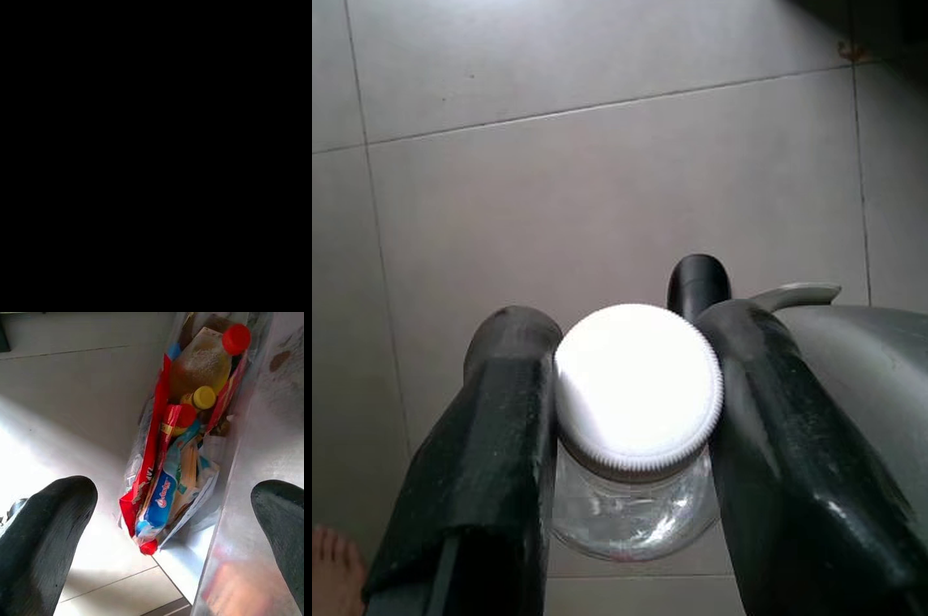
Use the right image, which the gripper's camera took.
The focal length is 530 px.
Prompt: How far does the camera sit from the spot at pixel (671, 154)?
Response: 61.8 cm.

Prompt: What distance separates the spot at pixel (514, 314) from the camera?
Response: Its depth is about 9.1 cm.

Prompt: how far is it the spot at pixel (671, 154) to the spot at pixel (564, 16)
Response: Straight line: 20.7 cm.

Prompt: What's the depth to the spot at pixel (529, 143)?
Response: It's roughly 63.4 cm from the lens.

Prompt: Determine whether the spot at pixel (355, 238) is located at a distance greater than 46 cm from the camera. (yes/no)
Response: yes

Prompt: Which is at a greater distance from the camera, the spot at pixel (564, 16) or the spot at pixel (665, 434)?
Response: The spot at pixel (564, 16), it's more distant.

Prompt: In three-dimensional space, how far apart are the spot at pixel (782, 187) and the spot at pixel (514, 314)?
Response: I get 57.4 cm.

